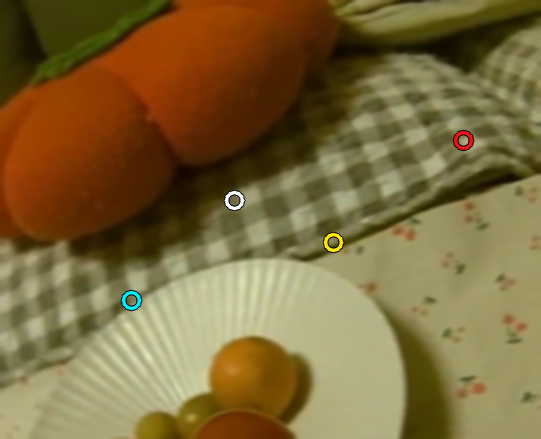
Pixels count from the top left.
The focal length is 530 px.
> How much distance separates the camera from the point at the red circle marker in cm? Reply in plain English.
About 32.5 cm from the camera.
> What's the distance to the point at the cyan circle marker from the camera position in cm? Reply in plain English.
35.7 cm.
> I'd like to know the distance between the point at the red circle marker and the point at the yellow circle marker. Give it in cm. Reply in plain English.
The distance is about 10.9 cm.
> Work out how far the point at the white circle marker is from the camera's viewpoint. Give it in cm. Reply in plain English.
37.1 cm from the camera.
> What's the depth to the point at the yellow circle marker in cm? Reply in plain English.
About 32.9 cm from the camera.
